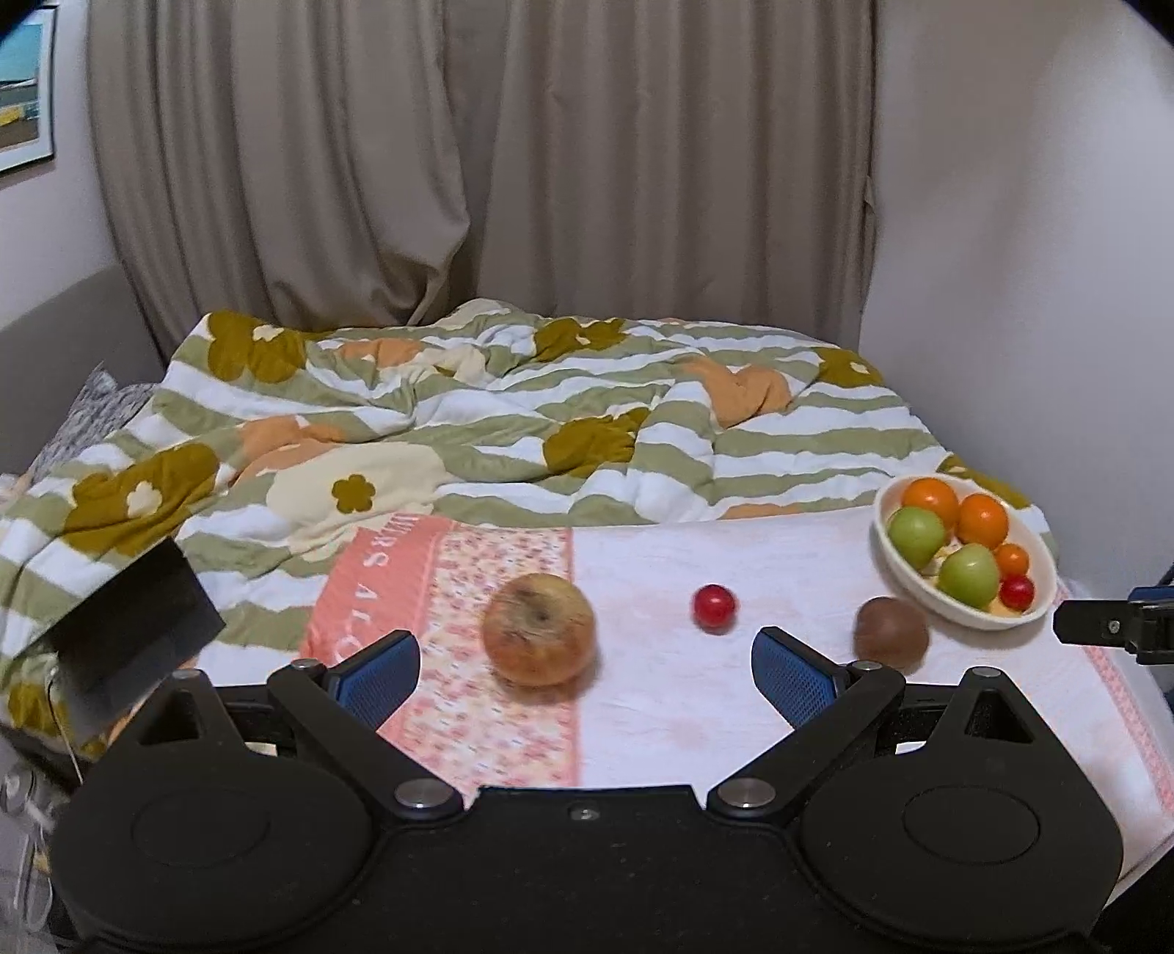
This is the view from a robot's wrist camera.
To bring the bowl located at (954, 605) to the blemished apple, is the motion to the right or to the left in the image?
Left
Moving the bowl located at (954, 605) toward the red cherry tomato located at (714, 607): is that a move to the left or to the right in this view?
Left
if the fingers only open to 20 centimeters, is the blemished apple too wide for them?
No
